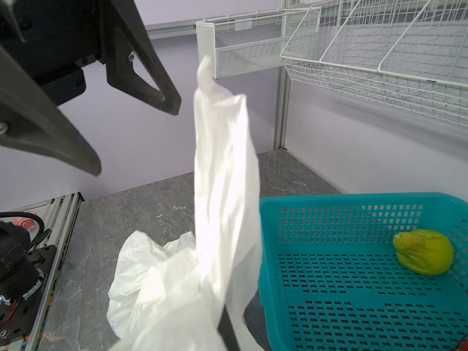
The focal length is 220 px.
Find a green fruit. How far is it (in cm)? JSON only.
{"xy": [424, 247], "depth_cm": 35.3}
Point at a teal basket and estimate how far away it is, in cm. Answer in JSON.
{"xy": [357, 316], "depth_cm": 34.2}
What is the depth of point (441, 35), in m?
0.341
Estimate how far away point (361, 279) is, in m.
0.387
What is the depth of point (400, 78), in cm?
26.3
